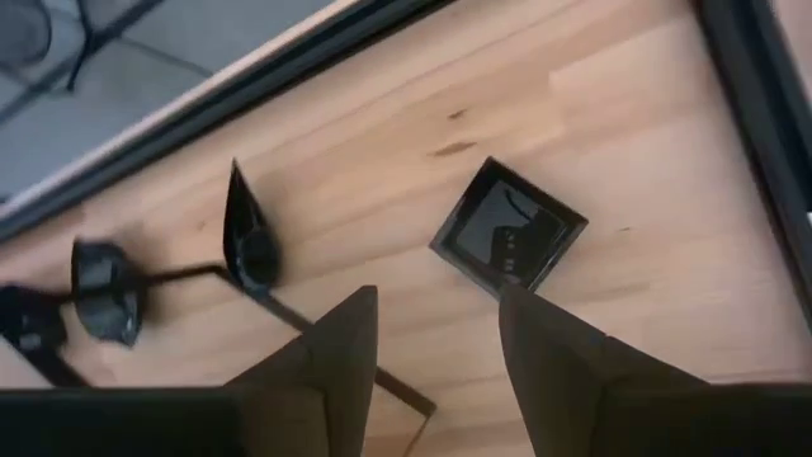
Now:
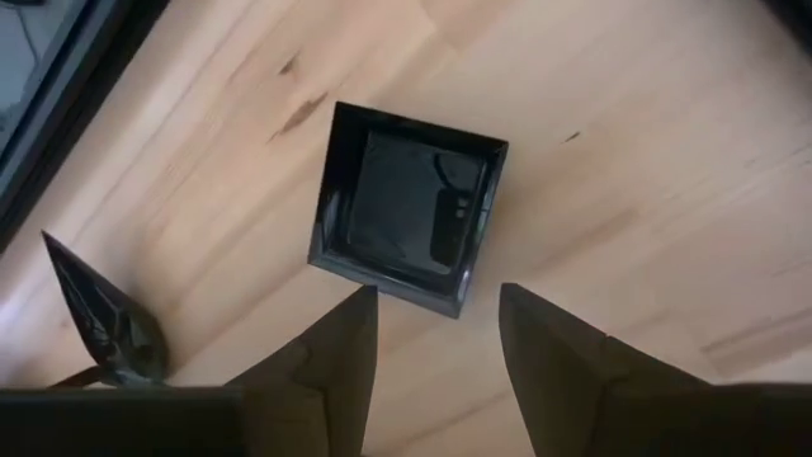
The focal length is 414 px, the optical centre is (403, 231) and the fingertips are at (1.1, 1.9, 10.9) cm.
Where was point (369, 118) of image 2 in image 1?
[504, 173]
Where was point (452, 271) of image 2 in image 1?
[521, 282]
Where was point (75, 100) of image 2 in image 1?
[298, 75]
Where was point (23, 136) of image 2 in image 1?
[250, 84]
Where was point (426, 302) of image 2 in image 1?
[497, 297]
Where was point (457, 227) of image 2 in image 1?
[531, 257]
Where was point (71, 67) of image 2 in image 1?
[313, 54]
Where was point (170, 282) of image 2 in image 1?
[304, 224]
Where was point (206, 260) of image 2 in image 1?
[340, 219]
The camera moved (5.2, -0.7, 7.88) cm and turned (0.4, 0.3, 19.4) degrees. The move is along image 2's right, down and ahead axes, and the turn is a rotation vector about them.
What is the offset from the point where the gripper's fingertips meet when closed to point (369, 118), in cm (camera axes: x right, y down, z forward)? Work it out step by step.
In image 1: (504, 173)
Lens distortion: small
Without the rotation = (504, 173) rotated by (-0.4, -0.3, -19.4) degrees = (477, 146)
Parallax in x = 477 - 369 = 108 px
Pixels from centre = 477 - 403 = 74 px
Depth = (focal length · move right - pixels from centre · move ahead) / parallax = (414 · 5.2 - 74 · 7.88) / 108 = (2152.8 - 583.12) / 108 = 1569.68 / 108 = 14.5 cm
Right of the camera = (x - centre x) · depth / focal length = (369 - 403) · 14.5 / 414 = -1.2 cm
Down from the camera = (y - centre y) · depth / focal length = (118 - 231) · 14.5 / 414 = -4.0 cm
From the fingertips = (right, down, depth) - fingertips = (-1.2, -4.0, 14.5) - (1.1, 1.9, 10.9) = (-2.3, -5.9, 3.6) cm
If I closed now, would that point be between the fingertips? no
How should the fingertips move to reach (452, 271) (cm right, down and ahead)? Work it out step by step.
In image 1: (521, 282)
Lens distortion: small
Without the rotation = (521, 282) rotated by (-0.4, -0.3, -19.4) degrees = (529, 243)
Parallax in x = 529 - 452 = 77 px
Pixels from centre = 529 - 403 = 126 px
Depth = (focal length · move right - pixels from centre · move ahead) / parallax = (414 · 5.2 - 126 · 7.88) / 77 = (2152.8 - 992.88) / 77 = 1159.92 / 77 = 15.1 cm
Right of the camera = (x - centre x) · depth / focal length = (452 - 403) · 15.1 / 414 = 1.8 cm
Down from the camera = (y - centre y) · depth / focal length = (271 - 231) · 15.1 / 414 = 1.5 cm
From the fingertips = (right, down, depth) - fingertips = (1.8, 1.5, 15.1) - (1.1, 1.9, 10.9) = (0.7, -0.4, 4.2) cm
If I closed now, would that point be between the fingertips? no
